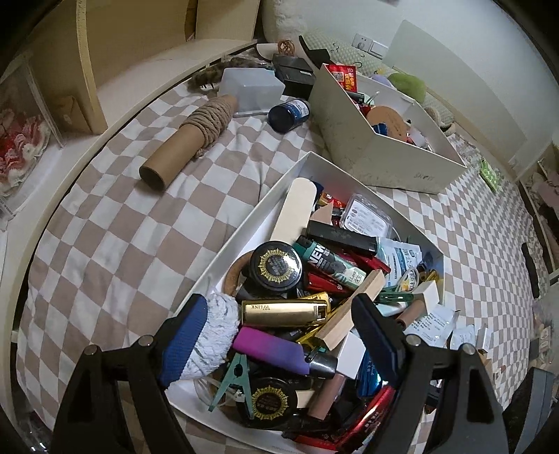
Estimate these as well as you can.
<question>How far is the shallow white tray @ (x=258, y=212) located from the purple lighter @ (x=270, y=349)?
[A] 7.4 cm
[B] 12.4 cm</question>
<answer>B</answer>
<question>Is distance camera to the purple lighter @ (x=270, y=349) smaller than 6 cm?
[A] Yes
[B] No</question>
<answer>B</answer>
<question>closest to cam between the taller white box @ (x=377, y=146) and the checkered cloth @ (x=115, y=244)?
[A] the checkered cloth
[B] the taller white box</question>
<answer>A</answer>
